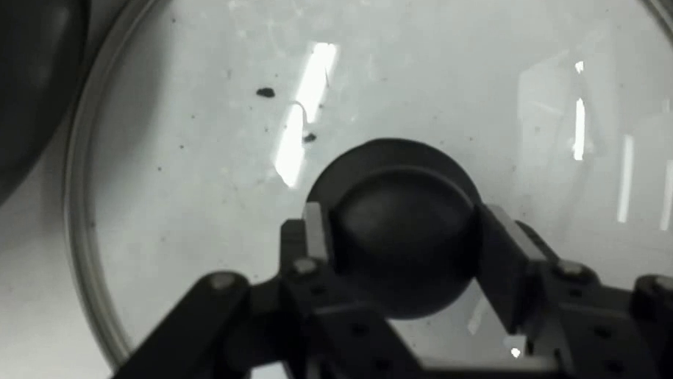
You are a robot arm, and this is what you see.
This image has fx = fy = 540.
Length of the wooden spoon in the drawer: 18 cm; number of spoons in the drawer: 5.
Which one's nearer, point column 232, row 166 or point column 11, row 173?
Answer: point column 11, row 173
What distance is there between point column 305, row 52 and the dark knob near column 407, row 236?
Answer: ~9.1 centimeters
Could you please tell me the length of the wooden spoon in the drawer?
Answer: The wooden spoon in the drawer is 18 cm long.
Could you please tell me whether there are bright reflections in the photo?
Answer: Yes, there are.
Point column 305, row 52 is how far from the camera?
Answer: ~20.6 centimeters
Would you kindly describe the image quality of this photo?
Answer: The photo looks somewhat blurry and grainy, with almost no colour.
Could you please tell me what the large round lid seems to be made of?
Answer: It seems to be made of clear glass with a metal rim.
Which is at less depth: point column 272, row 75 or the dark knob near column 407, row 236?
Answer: the dark knob near column 407, row 236
